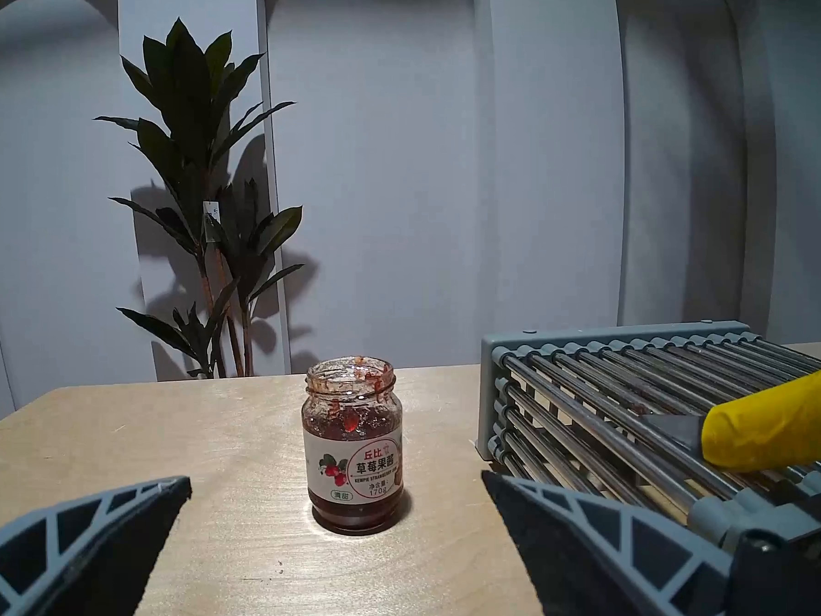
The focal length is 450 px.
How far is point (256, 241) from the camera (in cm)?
151.3
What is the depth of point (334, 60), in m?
1.585
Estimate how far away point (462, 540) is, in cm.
23.8
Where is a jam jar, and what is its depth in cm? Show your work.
Pixel: (353, 412)
Opposite edges: (351, 357), (352, 533)
Apparent size = √((352 - 351)² + (533 - 357)²) = 176 px
Actual size ≈ 10.0 cm
Distance = focal length · actual size / apparent size = 450 · 10.0 / 176 = 25.6 cm
